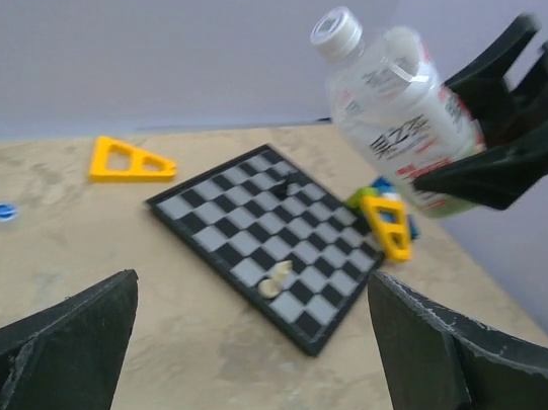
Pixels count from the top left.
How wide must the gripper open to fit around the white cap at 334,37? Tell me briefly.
To grasp the white cap at 334,37, the gripper must open about 1.2 in.
